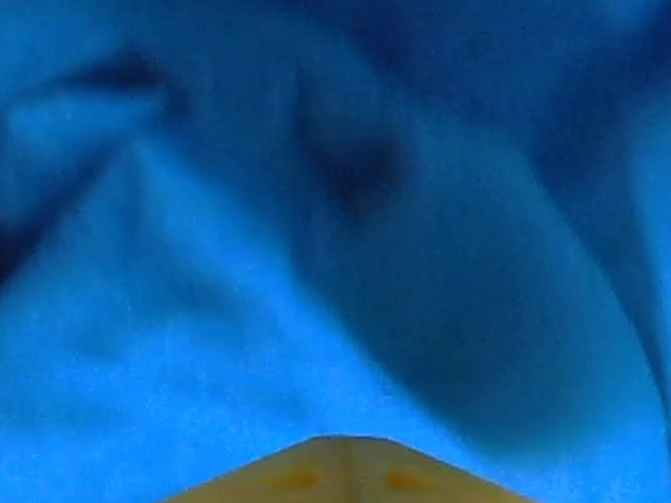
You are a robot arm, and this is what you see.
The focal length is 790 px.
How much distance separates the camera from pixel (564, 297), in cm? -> ~12.6 centimeters
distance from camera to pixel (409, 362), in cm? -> ~12.5 centimeters
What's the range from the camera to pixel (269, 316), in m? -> ~0.116 meters
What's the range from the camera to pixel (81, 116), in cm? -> ~9.8 centimeters
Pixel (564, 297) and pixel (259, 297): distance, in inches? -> ~1.9 inches
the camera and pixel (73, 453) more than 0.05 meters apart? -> yes
